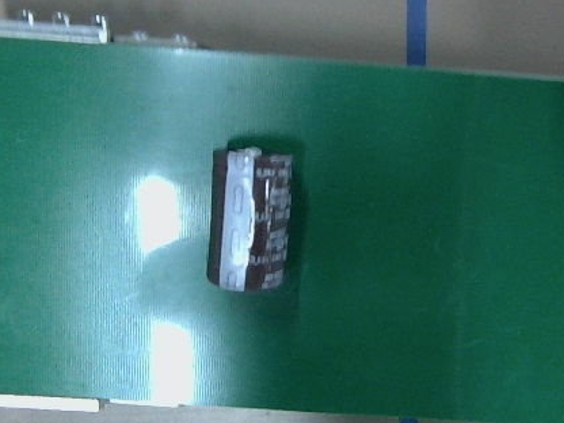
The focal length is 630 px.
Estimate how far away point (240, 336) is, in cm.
26.5
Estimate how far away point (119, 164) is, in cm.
25.2
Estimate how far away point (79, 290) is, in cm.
26.1
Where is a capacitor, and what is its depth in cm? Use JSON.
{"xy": [251, 199], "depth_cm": 23.7}
